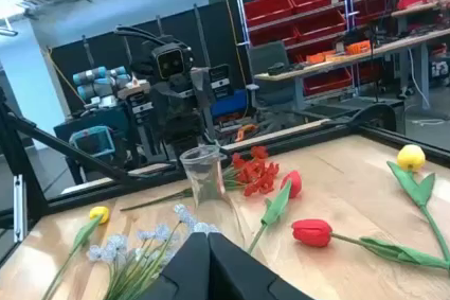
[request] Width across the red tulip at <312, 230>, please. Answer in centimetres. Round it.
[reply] About 4 centimetres.
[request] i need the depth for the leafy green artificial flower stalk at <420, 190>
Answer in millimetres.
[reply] It's roughly 452 millimetres from the lens.
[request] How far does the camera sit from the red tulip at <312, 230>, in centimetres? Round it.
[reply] About 40 centimetres from the camera.
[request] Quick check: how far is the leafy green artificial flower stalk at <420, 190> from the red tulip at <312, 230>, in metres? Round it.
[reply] ~0.18 metres
